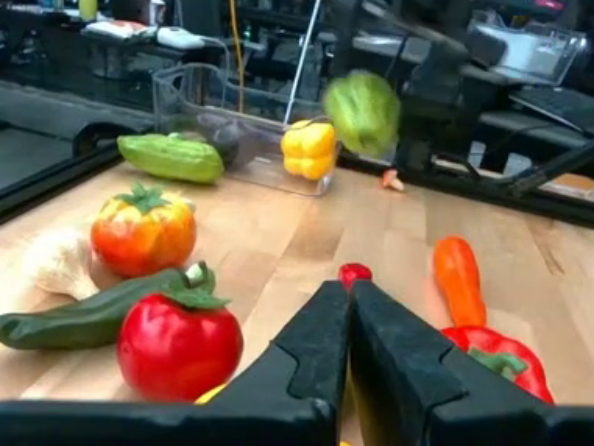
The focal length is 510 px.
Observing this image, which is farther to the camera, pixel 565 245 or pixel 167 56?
pixel 167 56

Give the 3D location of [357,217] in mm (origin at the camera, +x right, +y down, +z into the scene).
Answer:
(74, -7, 612)

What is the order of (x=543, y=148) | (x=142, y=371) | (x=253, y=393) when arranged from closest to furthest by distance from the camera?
(x=253, y=393) → (x=142, y=371) → (x=543, y=148)

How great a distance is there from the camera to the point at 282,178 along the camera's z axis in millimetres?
644

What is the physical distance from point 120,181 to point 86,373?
1.029 ft

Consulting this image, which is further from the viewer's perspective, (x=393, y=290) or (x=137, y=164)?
(x=137, y=164)

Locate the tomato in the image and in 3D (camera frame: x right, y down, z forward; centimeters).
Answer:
(180,345), at (-6.5, 6.8, 28.0)

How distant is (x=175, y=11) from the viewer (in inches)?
95.83

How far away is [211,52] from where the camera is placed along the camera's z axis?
2.140 meters

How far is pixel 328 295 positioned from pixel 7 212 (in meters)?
0.458

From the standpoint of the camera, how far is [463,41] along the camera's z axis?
417mm

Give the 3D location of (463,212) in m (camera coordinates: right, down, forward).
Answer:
(0.227, -0.014, 0.684)

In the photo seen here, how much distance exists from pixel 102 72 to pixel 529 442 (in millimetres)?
4006

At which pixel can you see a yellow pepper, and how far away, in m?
(309,150), 0.620 m

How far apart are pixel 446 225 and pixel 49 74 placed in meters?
3.679

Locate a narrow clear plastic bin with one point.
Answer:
[206, 105]

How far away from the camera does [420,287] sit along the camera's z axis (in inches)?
19.02

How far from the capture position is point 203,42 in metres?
2.075

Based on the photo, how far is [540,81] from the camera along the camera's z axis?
1200mm

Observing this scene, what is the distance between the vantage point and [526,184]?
72.9cm
